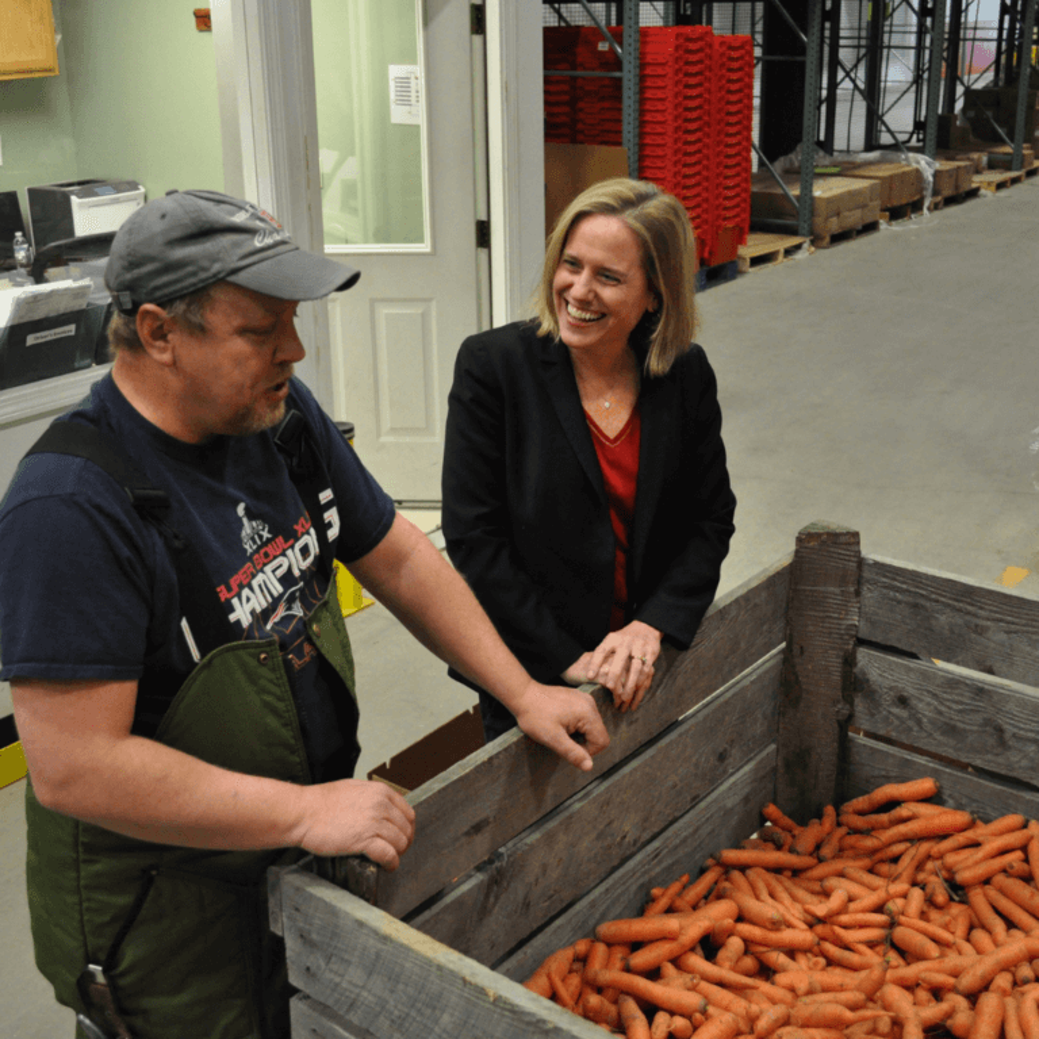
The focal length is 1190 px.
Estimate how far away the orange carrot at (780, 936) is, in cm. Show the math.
Edge pixels: (733, 932), (818, 940)
Physical span ≈ 15.0 cm
Span in the image = √((818 − 733)² + (940 − 932)²) = 85 px
Depth = focal length × physical span ÷ span in the image = 1190 × 15.0 ÷ 85 = 210.0 cm
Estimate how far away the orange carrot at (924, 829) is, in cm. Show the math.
Edge pixels: (878, 837), (972, 817)
Physical span ≈ 19.0 cm
Span in the image = √((972 − 878)² + (837 − 817)²) = 96 px
Depth = focal length × physical span ÷ span in the image = 1190 × 19.0 ÷ 96 = 235.5 cm
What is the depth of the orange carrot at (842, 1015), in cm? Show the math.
Edge pixels: (791, 1010), (883, 1014)
Physical span ≈ 14.6 cm
Span in the image = √((883 − 791)² + (1014 − 1010)²) = 92 px
Depth = focal length × physical span ÷ span in the image = 1190 × 14.6 ÷ 92 = 188.8 cm
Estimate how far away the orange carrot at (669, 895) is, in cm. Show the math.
Edge pixels: (688, 874), (648, 916)
Physical span ≈ 10.7 cm
Span in the image = √((688 − 648)² + (916 − 874)²) = 58 px
Depth = focal length × physical span ÷ span in the image = 1190 × 10.7 ÷ 58 = 219.5 cm
